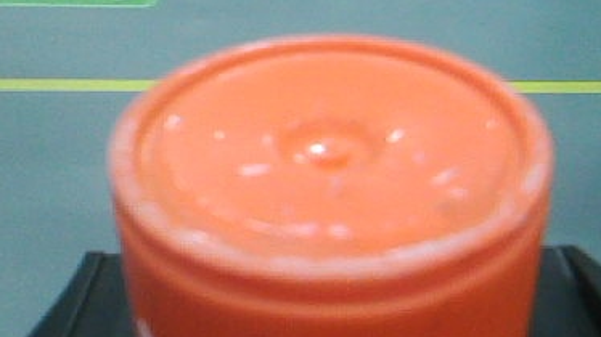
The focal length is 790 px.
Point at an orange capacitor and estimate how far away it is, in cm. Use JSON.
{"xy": [333, 196], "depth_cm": 7.8}
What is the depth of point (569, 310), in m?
0.095
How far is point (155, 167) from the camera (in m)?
0.083
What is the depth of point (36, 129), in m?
1.996
